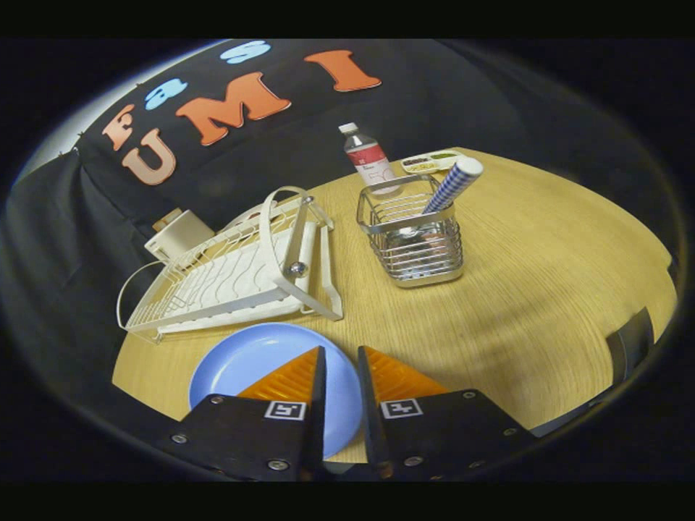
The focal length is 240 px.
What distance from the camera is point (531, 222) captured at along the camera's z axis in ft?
0.813

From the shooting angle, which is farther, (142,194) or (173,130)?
(142,194)

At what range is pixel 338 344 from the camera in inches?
8.88

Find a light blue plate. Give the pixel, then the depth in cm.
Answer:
(267, 362), 22.2 cm

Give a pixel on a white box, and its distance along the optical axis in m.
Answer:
(180, 231), 0.553 m

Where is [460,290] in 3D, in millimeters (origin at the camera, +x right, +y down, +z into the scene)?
(116, 34, 222)

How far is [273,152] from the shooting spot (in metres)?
0.638

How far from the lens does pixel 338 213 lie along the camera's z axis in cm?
46.0

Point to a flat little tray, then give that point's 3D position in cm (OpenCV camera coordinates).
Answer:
(434, 161), at (19.1, -24.9, 45.0)

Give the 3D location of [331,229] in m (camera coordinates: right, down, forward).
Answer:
(-0.028, -0.063, 0.417)

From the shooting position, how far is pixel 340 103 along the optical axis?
54.1cm

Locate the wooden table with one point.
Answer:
(535,289)

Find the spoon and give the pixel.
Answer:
[452, 184]

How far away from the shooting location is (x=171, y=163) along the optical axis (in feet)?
1.997

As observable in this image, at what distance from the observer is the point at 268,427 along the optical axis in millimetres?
56

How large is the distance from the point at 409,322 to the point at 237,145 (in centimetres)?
74.3

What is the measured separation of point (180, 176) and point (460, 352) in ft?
3.133

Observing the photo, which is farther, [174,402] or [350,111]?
[350,111]

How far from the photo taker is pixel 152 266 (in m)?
0.816

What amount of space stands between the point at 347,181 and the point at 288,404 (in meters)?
0.575

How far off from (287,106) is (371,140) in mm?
388

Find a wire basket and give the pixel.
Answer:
[412, 246]

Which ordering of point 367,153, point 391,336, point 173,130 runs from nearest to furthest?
point 391,336
point 367,153
point 173,130
